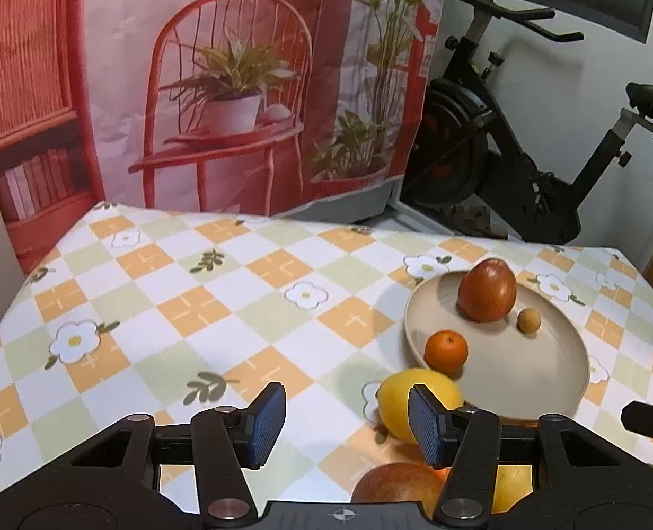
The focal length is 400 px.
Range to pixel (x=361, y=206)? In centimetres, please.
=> That's 136.0 centimetres.
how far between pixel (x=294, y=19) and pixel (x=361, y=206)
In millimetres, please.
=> Estimated: 711 millimetres.
